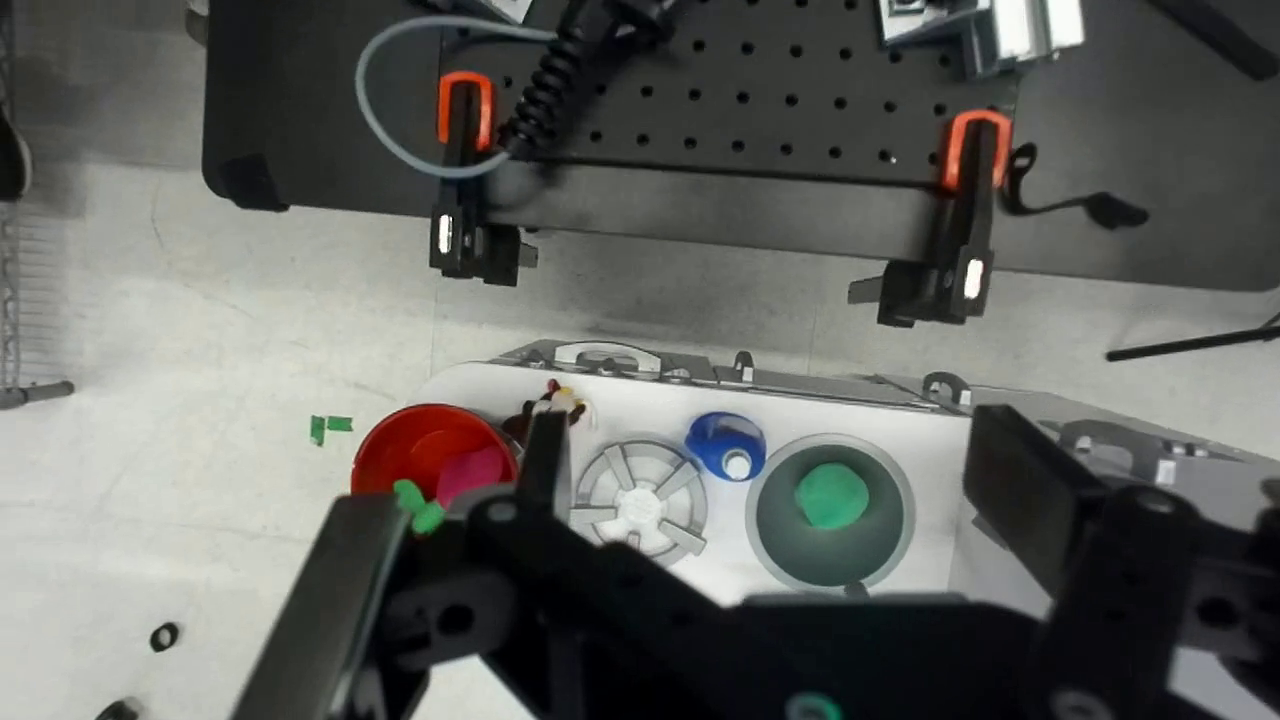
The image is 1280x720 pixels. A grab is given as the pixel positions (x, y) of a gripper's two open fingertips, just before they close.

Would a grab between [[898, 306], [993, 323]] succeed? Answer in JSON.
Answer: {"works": false, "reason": "off_balance"}

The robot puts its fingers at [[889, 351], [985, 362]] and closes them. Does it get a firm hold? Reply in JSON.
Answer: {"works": false, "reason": "misses"}

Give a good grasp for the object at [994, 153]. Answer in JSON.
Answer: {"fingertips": [[925, 214], [1003, 221]]}

